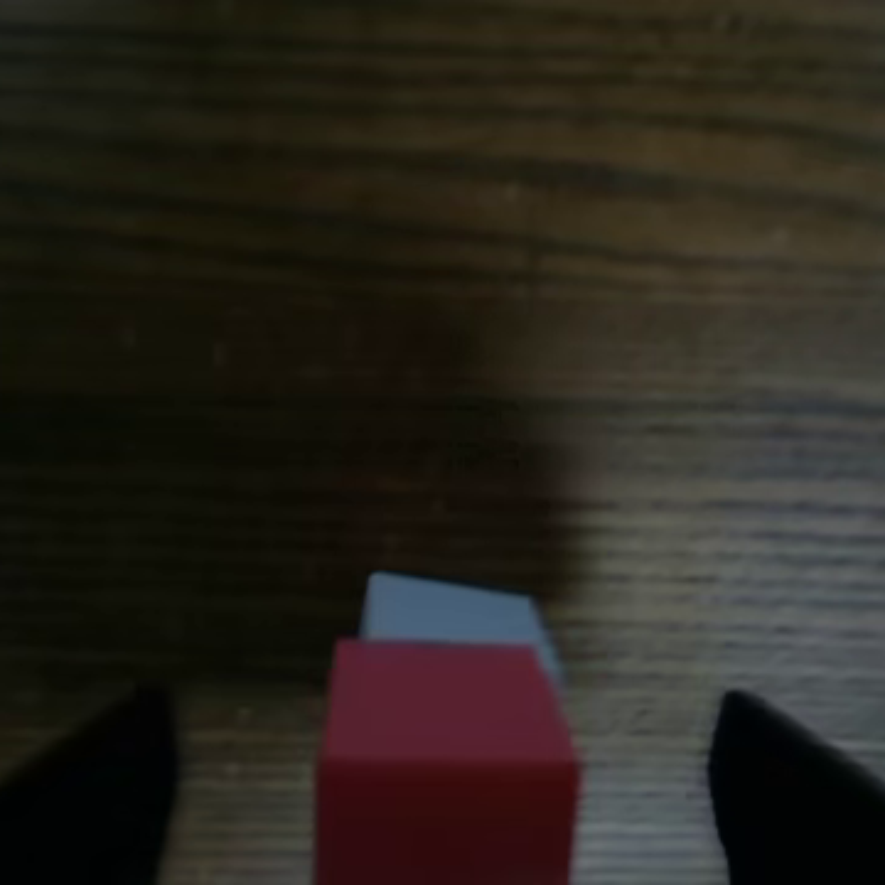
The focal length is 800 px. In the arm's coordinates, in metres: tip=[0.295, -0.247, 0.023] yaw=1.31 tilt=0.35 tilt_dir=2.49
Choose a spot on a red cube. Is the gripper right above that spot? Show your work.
Red cube: pixel (448, 763)
Where the gripper would land: (434, 739)
Error right in the image ≈ -0.001 m
Error up in the image ≈ 0.010 m, ignoring height (the point only appears below the landing spot because of the viewpoint)
Image right, in the arm's axes = (cos(yaw), sin(yaw)) = (cos(1.31), sin(1.31)) = (0.258, 0.966)
Image up, in the arm's axes = (-sin(yaw), cos(yaw)) = (-0.966, 0.258)
Move = error right · image right + error up · image up = -0.001 · (0.258, 0.966) + 0.010 · (-0.966, 0.258) = (-0.010, 0.002) m
Goal = tip + move = (0.295, -0.247) + (-0.010, 0.002) = (0.285, -0.245) m
Length of the move = √((-0.010)² + 0.002²) = 0.010 m
Lined up (within 0.02 m)? 0.010 < 0.02, so yes
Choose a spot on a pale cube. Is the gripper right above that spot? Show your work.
Pale cube: pixel (451, 610)
Where the gripper would land: (434, 739)
Error right in the image ≈ 0.004 m
Error up in the image ≈ 0.008 m
Image right, in the arm's axes = (cos(yaw), sin(yaw)) = (cos(1.31), sin(1.31)) = (0.258, 0.966)
Image up, in the arm's axes = (-sin(yaw), cos(yaw)) = (-0.966, 0.258)
Move = error right · image right + error up · image up = 0.004 · (0.258, 0.966) + 0.008 · (-0.966, 0.258) = (-0.007, 0.006) m
Goal = tip + move = (0.295, -0.247) + (-0.007, 0.006) = (0.288, -0.241) m
Length of the move = √((-0.007)² + 0.006²) = 0.009 m
Lined up (within 0.02 m)? 0.009 < 0.02, so yes
